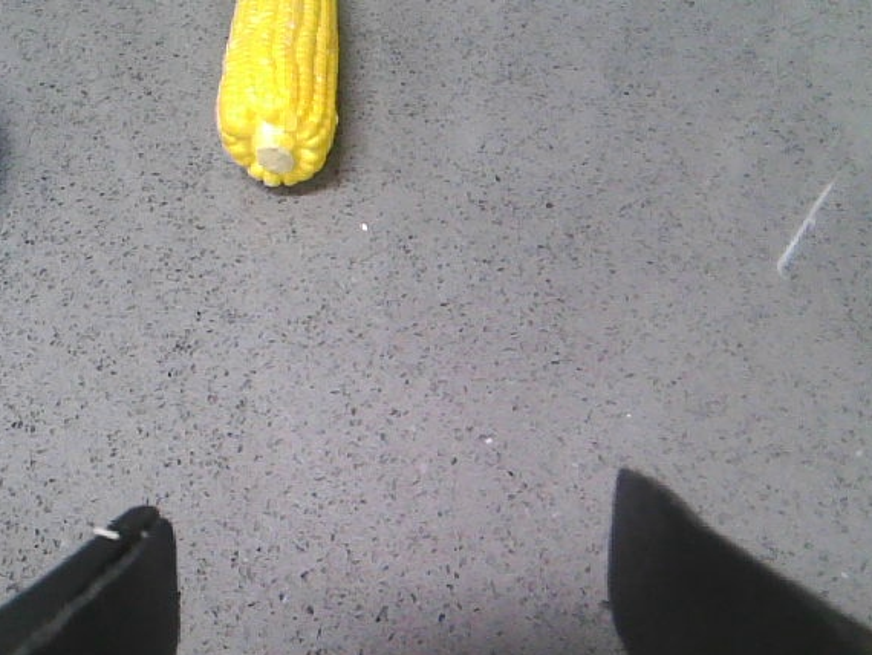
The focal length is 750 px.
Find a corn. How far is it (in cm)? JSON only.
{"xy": [277, 87], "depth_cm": 30.7}
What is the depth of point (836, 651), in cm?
7.2
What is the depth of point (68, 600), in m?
0.085
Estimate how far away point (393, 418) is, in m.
0.279
